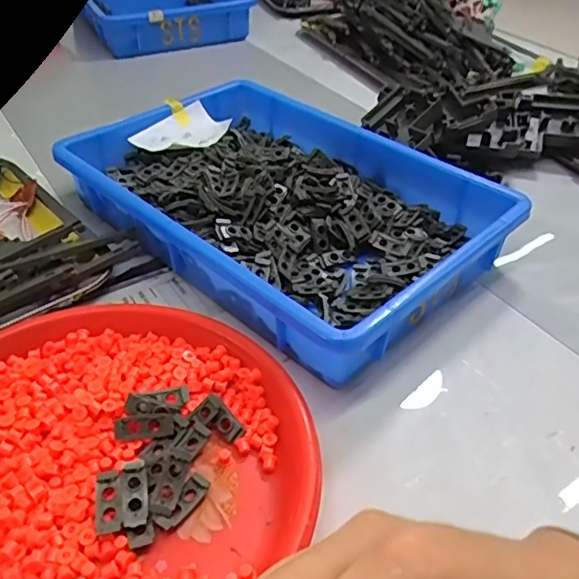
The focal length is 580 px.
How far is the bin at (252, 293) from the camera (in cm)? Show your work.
Edges: (70, 136), (376, 361)
True size ≈ 34.3 cm
Size in the image = √((376 - 70)² + (361 - 136)²) = 380 px
Distance = focal length × true size / size in the image = 580 × 34.3 / 380 = 52.4 cm
